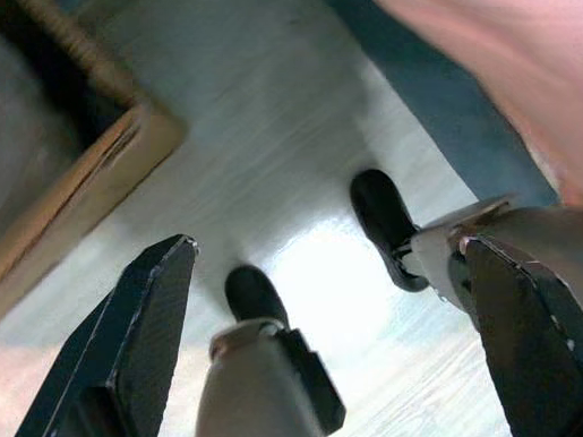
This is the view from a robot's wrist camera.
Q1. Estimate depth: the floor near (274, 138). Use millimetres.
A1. ~652 mm

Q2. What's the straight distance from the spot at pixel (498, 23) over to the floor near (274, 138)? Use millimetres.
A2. ~484 mm

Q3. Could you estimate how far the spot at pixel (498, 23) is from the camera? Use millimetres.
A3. ~182 mm

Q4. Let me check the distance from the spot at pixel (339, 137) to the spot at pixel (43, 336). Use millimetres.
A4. ~505 mm

